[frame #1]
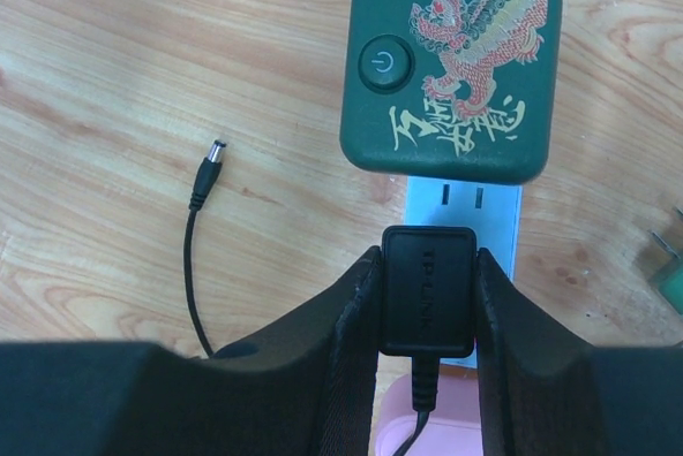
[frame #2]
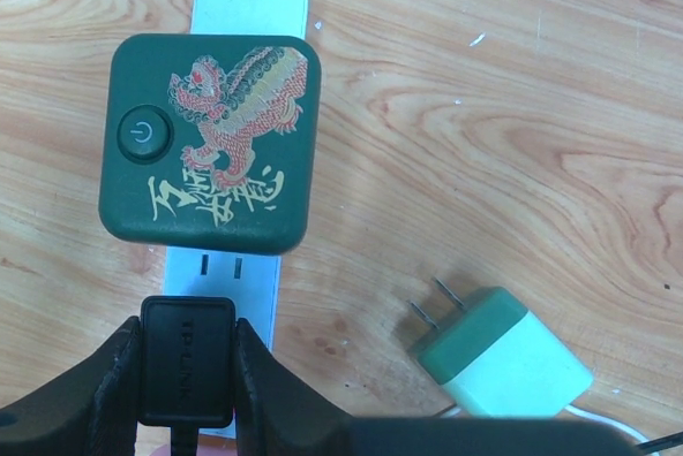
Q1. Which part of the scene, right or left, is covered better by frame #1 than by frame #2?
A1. left

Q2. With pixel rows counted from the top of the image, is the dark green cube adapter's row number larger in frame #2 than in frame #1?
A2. yes

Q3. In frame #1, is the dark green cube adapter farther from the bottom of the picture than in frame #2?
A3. yes

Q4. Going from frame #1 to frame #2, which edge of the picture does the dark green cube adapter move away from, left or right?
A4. right

